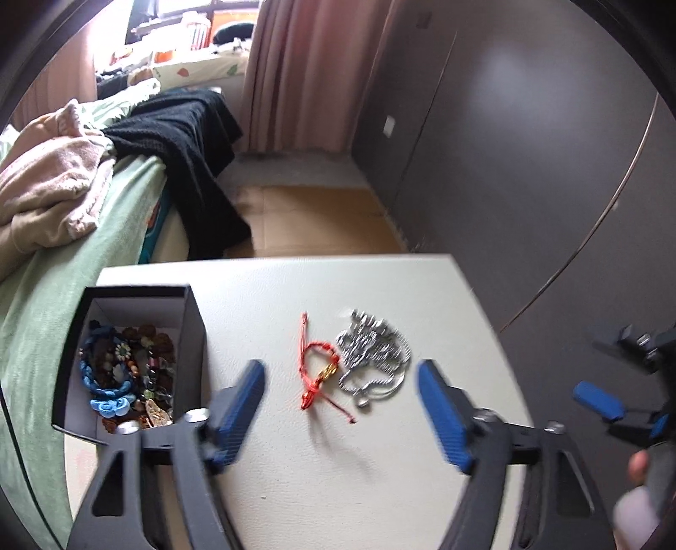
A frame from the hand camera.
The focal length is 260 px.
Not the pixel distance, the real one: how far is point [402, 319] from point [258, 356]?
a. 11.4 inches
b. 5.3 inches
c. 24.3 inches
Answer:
b
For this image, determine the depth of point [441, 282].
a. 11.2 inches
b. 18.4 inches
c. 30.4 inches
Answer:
a
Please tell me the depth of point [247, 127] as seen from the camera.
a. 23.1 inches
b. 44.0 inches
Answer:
b
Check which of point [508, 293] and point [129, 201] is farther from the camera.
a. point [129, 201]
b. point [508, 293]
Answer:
b
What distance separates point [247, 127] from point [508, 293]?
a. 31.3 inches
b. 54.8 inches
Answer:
b
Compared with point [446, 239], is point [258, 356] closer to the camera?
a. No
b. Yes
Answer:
b
